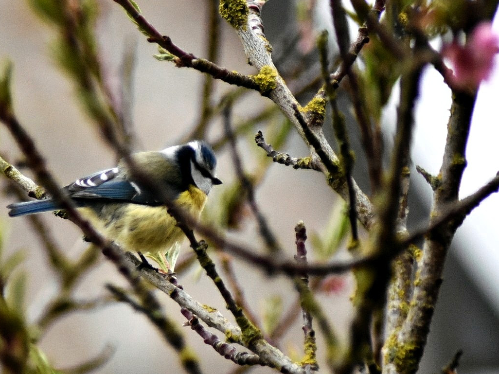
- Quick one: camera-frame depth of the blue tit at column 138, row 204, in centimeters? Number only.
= 51.6
